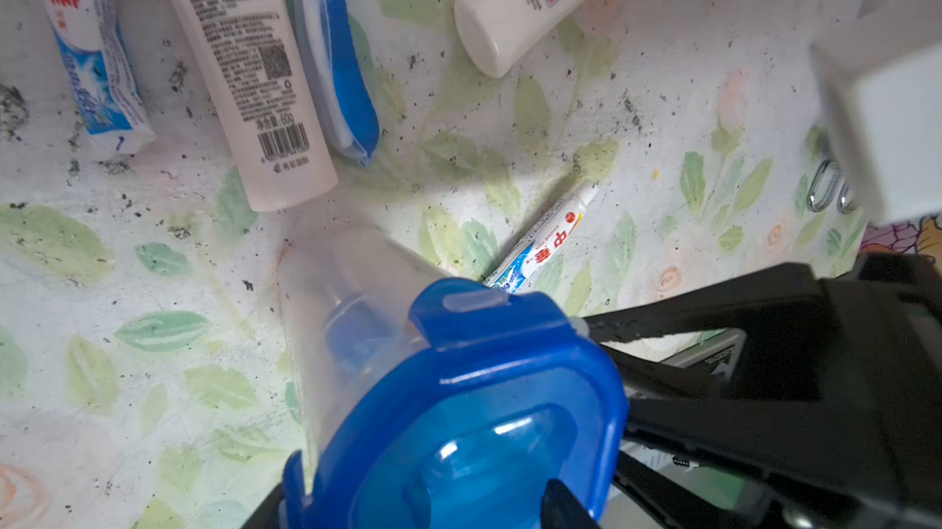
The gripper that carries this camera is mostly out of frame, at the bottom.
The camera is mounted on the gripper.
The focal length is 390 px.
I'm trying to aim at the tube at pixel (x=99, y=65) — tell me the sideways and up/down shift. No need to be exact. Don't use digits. Left by eleven centimetres, up by nine centimetres
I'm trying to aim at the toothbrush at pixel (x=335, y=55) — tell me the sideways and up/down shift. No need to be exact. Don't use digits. Left by four centimetres, up by nine centimetres
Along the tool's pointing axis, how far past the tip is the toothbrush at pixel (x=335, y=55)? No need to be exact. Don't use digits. Thirteen centimetres
